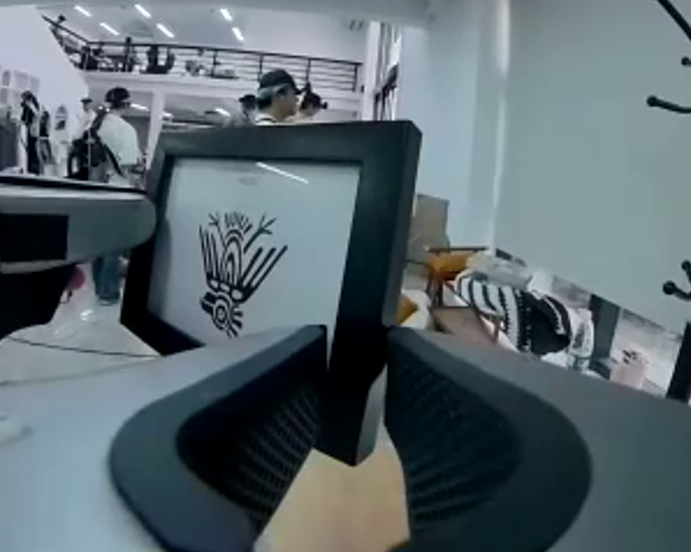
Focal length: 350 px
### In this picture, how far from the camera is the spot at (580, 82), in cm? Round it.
125 cm

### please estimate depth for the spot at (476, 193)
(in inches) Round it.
84 in

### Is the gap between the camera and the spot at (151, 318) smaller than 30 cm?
Yes

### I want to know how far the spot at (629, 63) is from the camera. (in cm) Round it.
95 cm

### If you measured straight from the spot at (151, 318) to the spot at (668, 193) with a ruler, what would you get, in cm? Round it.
144 cm

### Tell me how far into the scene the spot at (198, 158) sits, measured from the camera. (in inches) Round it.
6 in

